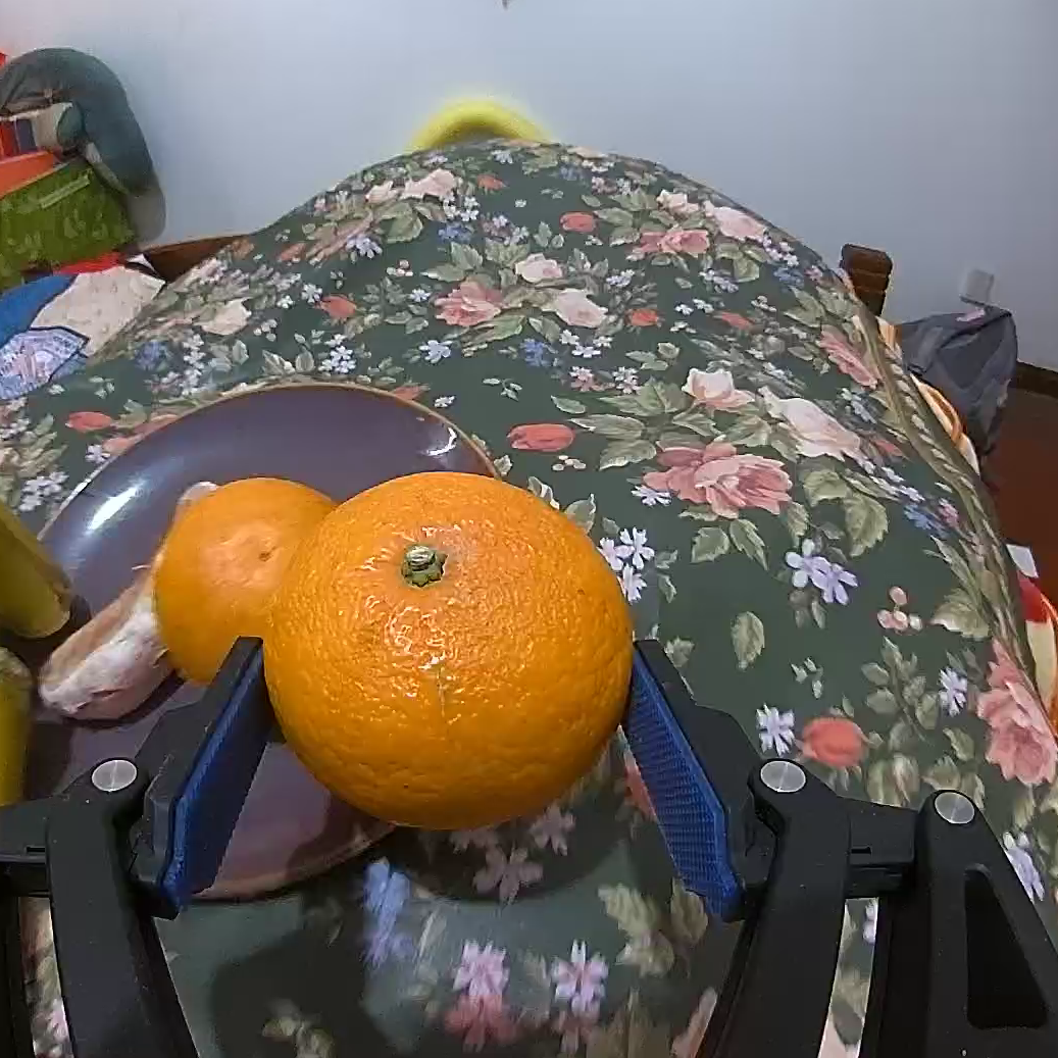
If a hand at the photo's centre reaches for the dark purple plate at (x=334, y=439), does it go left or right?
left

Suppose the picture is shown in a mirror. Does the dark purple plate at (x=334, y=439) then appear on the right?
yes

